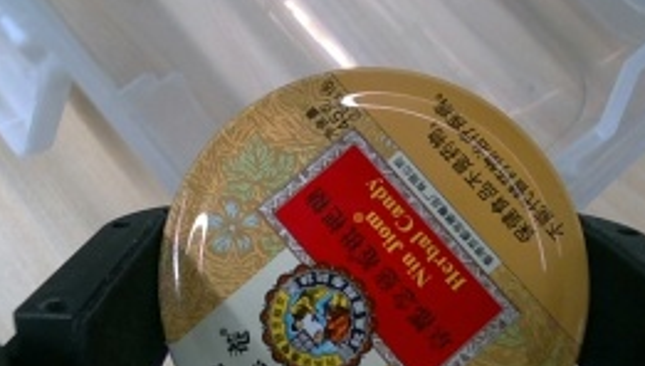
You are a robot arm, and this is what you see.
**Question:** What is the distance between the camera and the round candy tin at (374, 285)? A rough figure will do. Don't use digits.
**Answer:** Eight centimetres.

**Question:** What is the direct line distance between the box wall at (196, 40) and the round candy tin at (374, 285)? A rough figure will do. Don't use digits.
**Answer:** Twenty centimetres.

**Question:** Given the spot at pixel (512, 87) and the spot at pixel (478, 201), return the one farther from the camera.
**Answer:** The spot at pixel (512, 87).

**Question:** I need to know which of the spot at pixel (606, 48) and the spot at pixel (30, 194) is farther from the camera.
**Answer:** The spot at pixel (606, 48).

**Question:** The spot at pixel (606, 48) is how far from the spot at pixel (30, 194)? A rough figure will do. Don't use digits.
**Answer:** Twenty-eight centimetres.

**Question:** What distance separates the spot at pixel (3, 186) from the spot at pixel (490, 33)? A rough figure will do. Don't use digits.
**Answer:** Twenty-four centimetres.

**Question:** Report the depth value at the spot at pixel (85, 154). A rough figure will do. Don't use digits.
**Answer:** Twenty-four centimetres.

